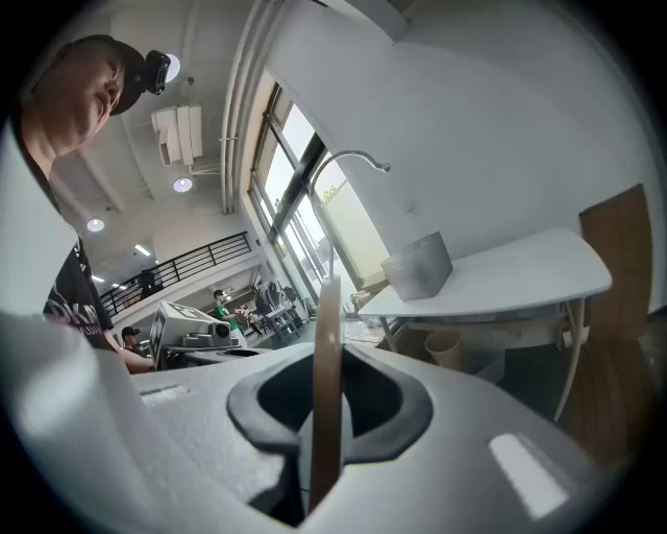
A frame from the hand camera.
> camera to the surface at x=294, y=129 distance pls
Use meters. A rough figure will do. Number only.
2.2
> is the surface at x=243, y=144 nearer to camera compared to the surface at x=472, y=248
nope
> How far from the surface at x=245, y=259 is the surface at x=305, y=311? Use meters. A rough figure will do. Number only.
2.7
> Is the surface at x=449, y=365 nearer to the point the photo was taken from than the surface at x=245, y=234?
yep
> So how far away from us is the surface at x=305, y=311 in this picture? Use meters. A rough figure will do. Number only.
4.4
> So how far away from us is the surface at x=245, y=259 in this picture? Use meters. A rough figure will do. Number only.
4.9
